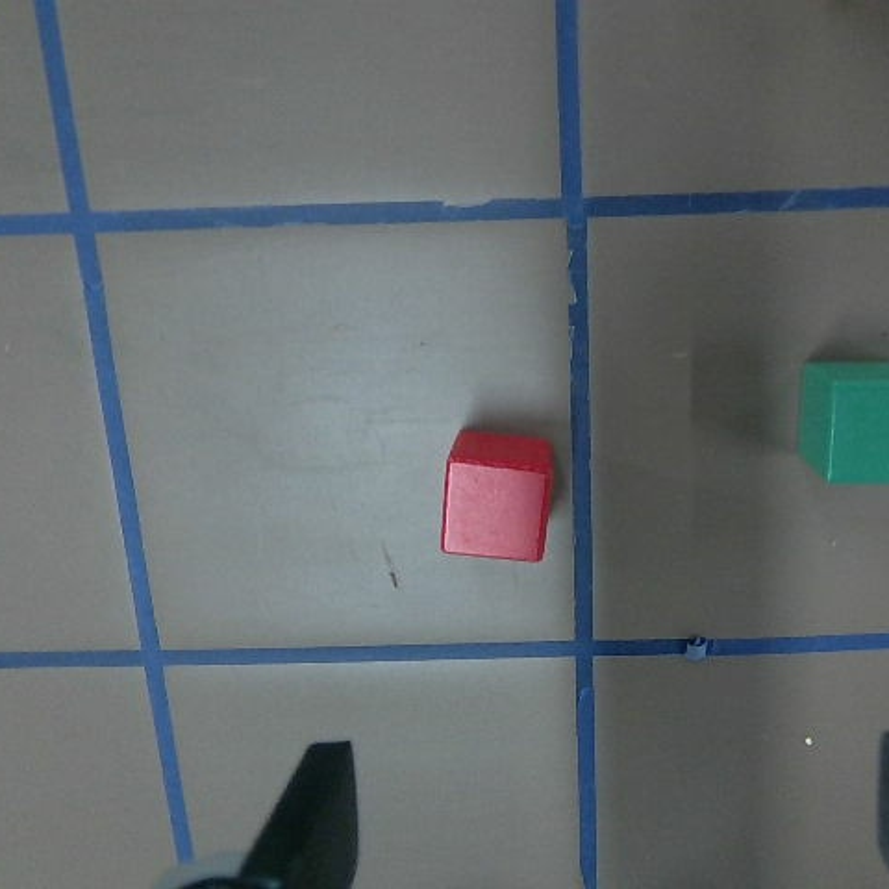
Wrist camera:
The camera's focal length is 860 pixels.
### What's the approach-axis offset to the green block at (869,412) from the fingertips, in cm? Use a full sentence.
Looking down the gripper's axis, the fingertips are behind the green block at (869,412) by 23.4 centimetres.

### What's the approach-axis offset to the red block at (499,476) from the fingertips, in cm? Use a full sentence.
Looking down the gripper's axis, the fingertips are behind the red block at (499,476) by 24.1 centimetres.

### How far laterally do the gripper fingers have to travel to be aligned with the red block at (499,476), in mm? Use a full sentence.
Measured sideways from the fingers, the position of the red block at (499,476) is 35 millimetres to the left.

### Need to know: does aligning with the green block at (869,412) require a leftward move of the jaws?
no

